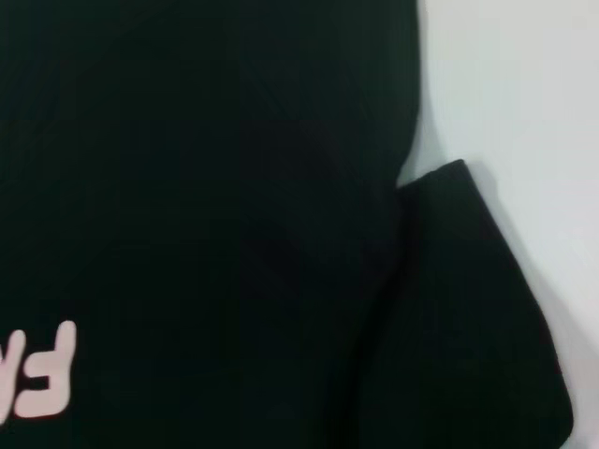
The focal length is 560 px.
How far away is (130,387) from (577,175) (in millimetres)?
216

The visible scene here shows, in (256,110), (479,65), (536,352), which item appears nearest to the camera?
(536,352)

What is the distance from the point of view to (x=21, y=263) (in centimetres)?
33.8

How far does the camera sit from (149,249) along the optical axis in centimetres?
30.0

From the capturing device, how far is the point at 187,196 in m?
0.303

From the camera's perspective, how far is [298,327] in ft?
0.806

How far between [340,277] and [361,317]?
21 mm

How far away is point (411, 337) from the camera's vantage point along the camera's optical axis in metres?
0.223

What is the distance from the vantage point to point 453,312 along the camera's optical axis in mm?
219

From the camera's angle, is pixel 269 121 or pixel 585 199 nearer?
pixel 585 199

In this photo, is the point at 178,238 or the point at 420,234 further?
the point at 178,238

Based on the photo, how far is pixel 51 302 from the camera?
12.39 inches

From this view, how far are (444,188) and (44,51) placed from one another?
325 millimetres

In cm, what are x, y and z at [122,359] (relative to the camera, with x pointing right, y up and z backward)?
(-8.9, -6.6, -27.9)

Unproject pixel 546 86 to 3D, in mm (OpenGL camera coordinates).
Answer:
(100, 58, -237)

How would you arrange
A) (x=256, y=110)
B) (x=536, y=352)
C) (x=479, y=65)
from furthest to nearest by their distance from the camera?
(x=256, y=110), (x=479, y=65), (x=536, y=352)

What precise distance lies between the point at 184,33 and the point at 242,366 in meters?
0.216

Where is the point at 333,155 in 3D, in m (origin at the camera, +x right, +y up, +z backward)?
(0.014, 0.034, -0.271)

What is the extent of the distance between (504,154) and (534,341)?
7.7 centimetres

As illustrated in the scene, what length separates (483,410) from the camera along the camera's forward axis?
7.94 inches

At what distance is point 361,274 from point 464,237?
0.148 feet

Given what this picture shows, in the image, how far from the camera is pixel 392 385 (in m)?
0.220

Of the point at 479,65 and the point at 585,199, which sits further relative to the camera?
the point at 479,65
